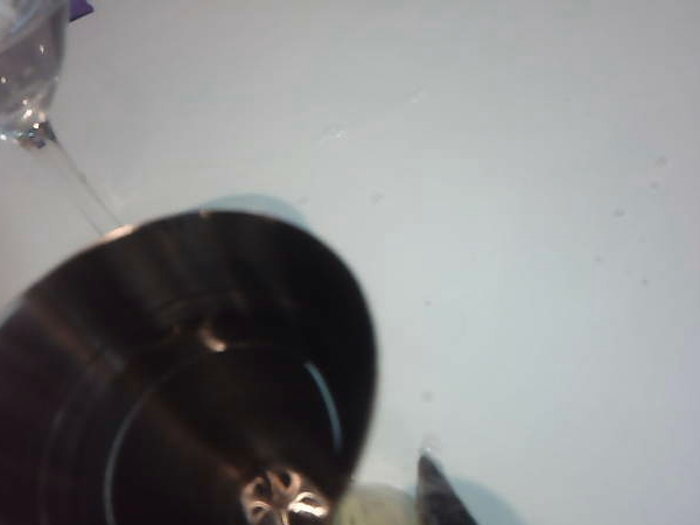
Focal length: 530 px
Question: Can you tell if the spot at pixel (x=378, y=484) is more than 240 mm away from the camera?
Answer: No

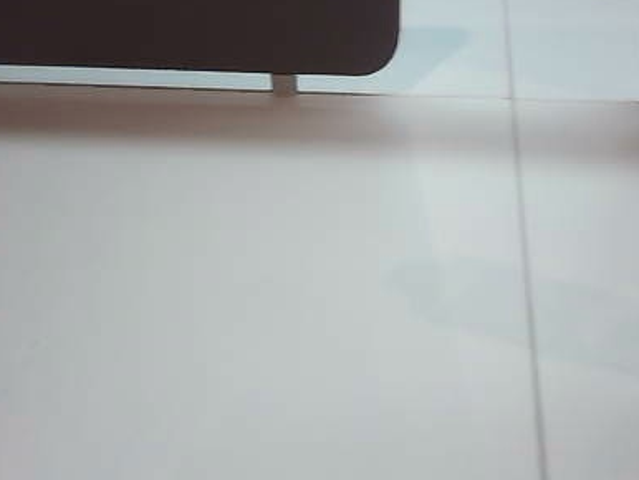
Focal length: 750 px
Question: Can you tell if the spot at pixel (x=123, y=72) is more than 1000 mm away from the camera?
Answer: No

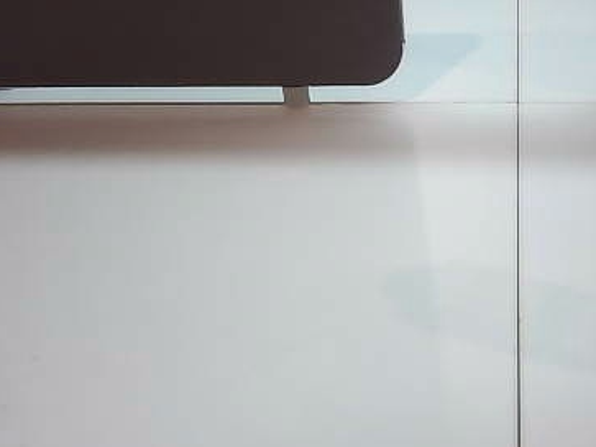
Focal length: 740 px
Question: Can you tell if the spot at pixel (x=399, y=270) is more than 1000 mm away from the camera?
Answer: No

